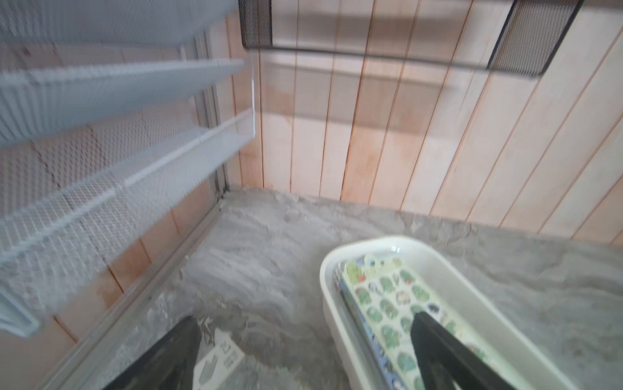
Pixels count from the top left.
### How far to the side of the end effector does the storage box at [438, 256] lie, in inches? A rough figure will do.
6 inches right

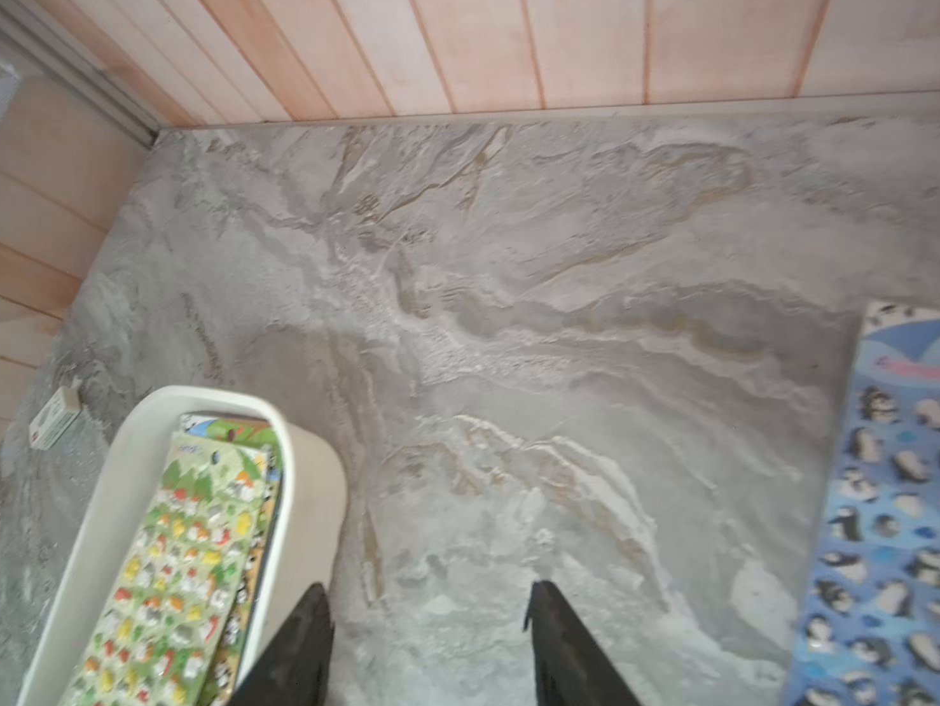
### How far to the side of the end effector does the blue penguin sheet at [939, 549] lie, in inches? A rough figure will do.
7 inches right

